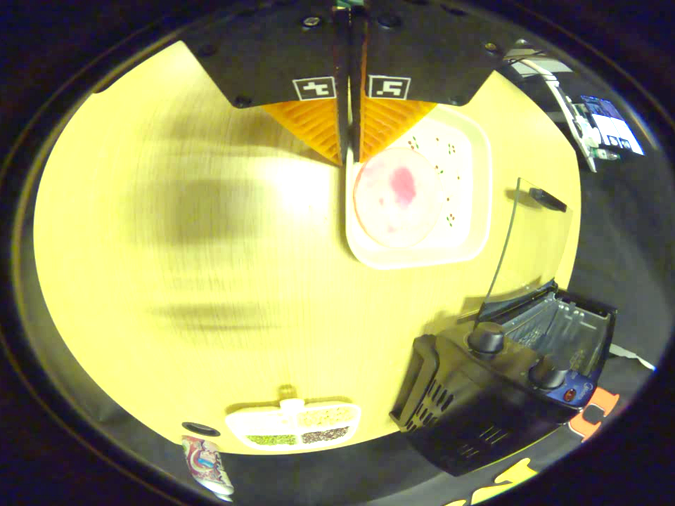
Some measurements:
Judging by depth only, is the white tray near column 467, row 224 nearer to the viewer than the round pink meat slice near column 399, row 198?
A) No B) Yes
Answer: A) No
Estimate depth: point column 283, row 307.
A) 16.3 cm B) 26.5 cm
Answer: A) 16.3 cm
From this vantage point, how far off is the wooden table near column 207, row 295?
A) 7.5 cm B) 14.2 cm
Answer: B) 14.2 cm
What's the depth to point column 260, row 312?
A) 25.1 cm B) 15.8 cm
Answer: B) 15.8 cm
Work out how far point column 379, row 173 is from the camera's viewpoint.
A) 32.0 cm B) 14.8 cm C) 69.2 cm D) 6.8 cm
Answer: B) 14.8 cm
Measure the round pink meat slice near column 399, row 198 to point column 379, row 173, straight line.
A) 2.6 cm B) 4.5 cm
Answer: A) 2.6 cm
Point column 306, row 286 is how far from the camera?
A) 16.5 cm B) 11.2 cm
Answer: A) 16.5 cm
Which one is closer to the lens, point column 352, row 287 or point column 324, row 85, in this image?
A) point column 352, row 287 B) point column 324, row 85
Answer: B) point column 324, row 85
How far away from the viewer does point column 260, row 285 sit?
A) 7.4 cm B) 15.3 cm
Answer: B) 15.3 cm
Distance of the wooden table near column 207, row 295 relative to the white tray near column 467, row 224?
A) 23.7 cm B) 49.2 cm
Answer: A) 23.7 cm
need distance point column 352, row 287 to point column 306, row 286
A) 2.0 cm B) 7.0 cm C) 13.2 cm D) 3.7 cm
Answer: D) 3.7 cm
